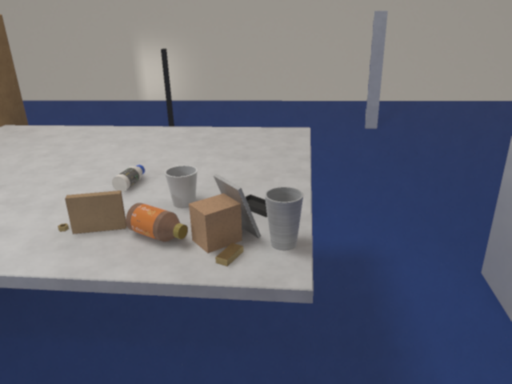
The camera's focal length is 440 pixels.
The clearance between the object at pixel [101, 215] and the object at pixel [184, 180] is 11.6 centimeters.
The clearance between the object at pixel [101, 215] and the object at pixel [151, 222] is 2.7 centimeters.
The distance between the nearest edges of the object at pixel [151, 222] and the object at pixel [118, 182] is 19.7 centimeters.
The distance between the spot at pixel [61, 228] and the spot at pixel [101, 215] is 9.6 centimeters.
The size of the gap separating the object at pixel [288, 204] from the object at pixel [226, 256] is 5.8 centimeters.
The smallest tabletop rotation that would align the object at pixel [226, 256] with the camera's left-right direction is 61 deg.
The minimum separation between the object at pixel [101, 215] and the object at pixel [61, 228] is 1.5 centimeters.
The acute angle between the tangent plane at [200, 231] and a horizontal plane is 90 deg.
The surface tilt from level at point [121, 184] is 89 deg.
